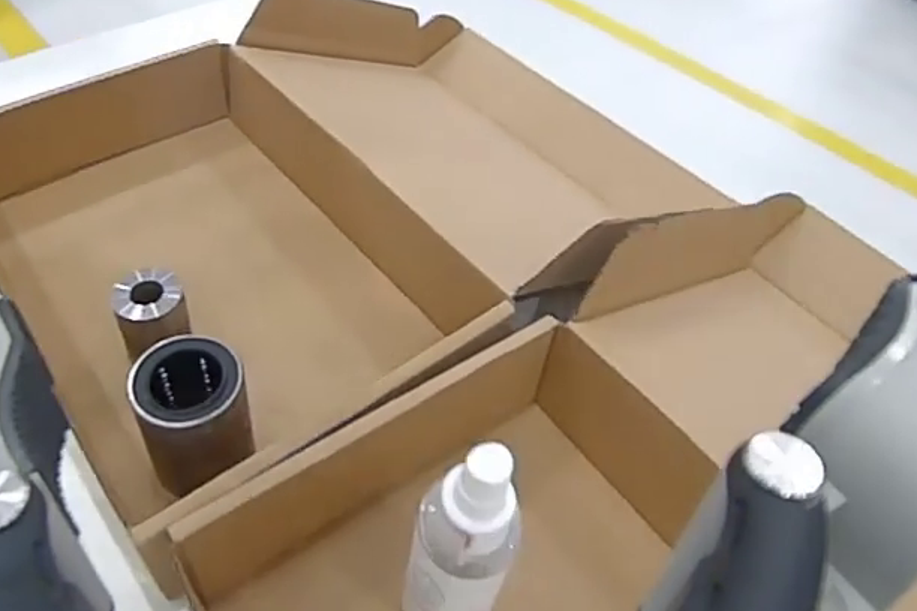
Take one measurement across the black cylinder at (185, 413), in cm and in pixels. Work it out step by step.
True span ≈ 4.7 cm
Edges: (140, 430), (246, 392)
Span in the image = √((246 − 140)² + (430 − 392)²) = 113 px
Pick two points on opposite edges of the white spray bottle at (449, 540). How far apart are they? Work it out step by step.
True span ≈ 3.9 cm
Edges: (412, 533), (516, 555)
Span in the image = √((516 − 412)² + (555 − 533)²) = 106 px
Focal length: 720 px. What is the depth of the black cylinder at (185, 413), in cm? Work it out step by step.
Depth = focal length × true span / span in the image = 720 × 4.7 / 113 = 29.9 cm
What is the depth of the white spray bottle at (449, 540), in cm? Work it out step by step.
Depth = focal length × true span / span in the image = 720 × 3.9 / 106 = 26.5 cm
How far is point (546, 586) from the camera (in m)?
0.334
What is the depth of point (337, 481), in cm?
32.9
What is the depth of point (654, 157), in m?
0.549
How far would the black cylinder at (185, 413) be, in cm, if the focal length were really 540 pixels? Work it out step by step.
Depth = focal length × true span / span in the image = 540 × 4.7 / 113 = 22.5 cm
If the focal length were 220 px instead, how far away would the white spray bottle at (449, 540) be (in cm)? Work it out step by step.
Depth = focal length × true span / span in the image = 220 × 3.9 / 106 = 8.1 cm
